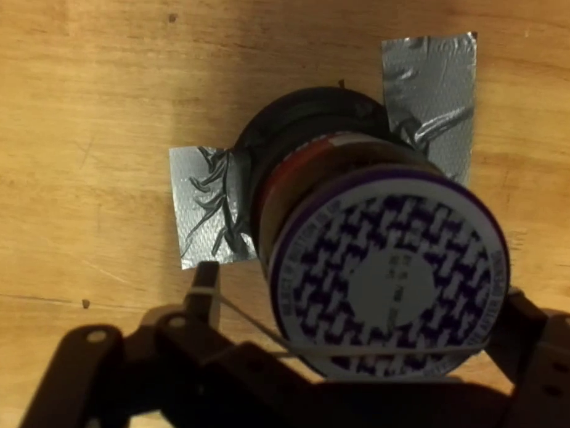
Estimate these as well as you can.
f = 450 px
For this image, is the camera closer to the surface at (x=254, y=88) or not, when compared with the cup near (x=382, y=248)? No.
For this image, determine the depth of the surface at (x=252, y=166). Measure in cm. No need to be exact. 24 centimetres.
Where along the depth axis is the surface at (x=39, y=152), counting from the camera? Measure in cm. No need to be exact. 24 centimetres.
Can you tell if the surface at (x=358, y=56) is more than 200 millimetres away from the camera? Yes.
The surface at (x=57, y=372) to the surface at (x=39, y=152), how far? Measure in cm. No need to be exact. 18 centimetres.
